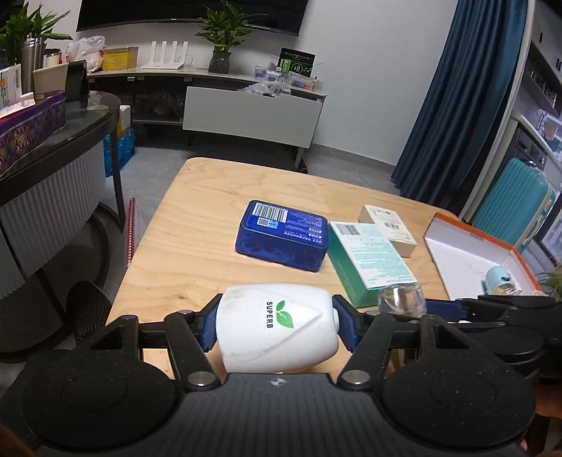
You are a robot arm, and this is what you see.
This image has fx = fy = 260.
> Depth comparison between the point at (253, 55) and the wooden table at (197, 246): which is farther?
point at (253, 55)
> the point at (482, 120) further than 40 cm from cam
yes
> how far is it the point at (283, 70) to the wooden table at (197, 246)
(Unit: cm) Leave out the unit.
139.2
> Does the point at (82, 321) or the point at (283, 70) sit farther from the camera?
point at (283, 70)
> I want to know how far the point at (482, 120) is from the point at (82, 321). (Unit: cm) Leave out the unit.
168.2
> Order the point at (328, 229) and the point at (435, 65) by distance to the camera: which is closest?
point at (328, 229)
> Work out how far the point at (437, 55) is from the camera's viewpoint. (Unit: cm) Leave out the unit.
117.4
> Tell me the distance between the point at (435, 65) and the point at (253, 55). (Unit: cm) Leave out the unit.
118.8
